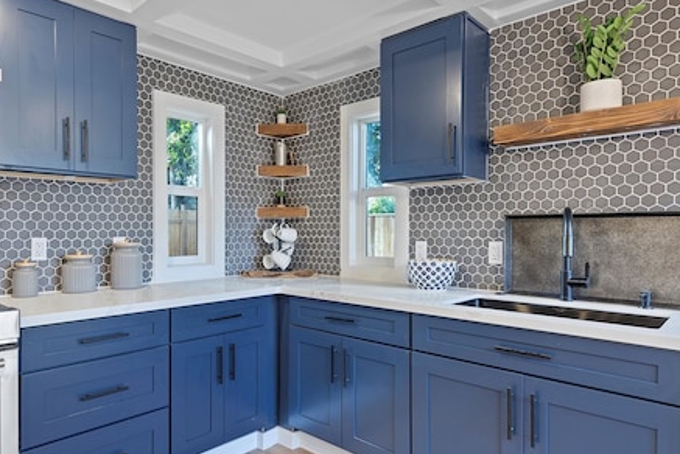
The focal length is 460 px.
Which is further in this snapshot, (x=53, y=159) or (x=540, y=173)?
(x=540, y=173)

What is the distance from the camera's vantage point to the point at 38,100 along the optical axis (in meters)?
2.06

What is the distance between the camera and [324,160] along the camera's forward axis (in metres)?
3.50

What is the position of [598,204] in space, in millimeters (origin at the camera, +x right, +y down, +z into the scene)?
(1222, -108, 2371)

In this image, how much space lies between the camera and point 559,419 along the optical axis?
1.85 meters

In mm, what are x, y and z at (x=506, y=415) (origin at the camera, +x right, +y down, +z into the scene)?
(667, 770, 1972)

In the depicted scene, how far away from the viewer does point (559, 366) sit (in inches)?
72.9

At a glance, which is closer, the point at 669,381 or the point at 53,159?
the point at 669,381

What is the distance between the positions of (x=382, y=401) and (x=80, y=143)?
2011 mm

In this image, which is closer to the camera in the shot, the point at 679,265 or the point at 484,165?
the point at 679,265

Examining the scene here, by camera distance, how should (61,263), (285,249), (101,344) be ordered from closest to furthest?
(101,344), (61,263), (285,249)

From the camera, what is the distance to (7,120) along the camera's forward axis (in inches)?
76.8

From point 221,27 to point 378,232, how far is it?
1678 mm

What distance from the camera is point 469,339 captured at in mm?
2076

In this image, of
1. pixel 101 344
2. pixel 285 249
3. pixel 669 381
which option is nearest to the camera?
pixel 669 381

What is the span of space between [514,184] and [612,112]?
60cm

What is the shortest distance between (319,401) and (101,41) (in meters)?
2.30

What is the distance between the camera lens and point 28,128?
202cm

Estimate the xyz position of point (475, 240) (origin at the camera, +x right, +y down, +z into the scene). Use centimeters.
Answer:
(76, 8, 277)

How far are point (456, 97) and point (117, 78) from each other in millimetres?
1811

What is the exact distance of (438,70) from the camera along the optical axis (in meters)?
2.55

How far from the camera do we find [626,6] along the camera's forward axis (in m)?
2.31

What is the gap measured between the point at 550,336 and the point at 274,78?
2495mm
